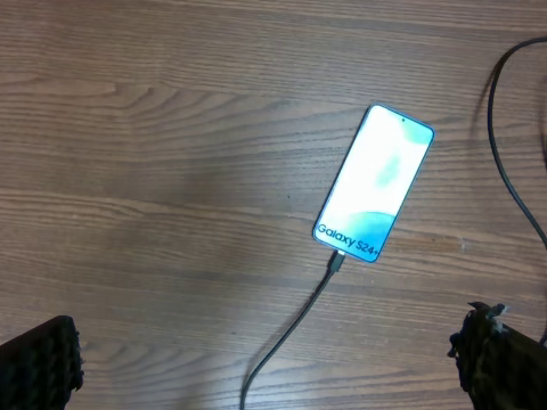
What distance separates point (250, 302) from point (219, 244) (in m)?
0.072

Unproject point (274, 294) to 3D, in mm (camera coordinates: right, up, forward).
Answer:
(0, -98, 406)

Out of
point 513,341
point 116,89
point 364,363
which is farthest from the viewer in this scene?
point 364,363

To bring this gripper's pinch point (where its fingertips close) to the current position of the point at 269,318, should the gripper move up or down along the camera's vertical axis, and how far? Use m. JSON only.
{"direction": "down", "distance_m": 0.091}

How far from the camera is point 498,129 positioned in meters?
0.408

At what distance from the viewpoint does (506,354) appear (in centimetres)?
7.9

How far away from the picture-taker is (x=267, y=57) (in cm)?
39.3

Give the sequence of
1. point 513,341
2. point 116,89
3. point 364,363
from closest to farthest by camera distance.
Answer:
point 513,341 < point 116,89 < point 364,363

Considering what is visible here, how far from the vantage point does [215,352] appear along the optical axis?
407 mm

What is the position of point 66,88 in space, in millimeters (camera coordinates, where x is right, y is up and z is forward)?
(-222, 125, 385)

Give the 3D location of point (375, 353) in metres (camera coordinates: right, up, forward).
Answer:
(0.113, -0.166, 0.415)

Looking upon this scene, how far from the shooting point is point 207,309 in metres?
0.404

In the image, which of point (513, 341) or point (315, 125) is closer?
point (513, 341)

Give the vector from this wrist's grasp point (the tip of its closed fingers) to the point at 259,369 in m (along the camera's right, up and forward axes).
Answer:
(-0.011, -0.149, 0.315)

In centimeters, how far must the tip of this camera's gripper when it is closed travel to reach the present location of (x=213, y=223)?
31.1

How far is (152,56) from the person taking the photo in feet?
1.272

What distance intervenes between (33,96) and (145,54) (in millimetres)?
129

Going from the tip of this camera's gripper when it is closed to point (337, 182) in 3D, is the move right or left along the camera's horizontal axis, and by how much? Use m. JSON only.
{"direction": "right", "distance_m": 0.072}

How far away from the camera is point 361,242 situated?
15.73 inches

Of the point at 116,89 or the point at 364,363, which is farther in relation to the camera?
the point at 364,363

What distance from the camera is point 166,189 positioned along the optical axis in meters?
0.395

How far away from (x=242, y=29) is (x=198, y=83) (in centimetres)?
7.4

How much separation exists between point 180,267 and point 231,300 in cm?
6.7

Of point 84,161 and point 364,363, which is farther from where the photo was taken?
point 364,363

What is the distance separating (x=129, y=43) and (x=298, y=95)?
18.7cm

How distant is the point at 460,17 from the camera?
15.74 inches

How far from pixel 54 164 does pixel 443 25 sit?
44.4cm
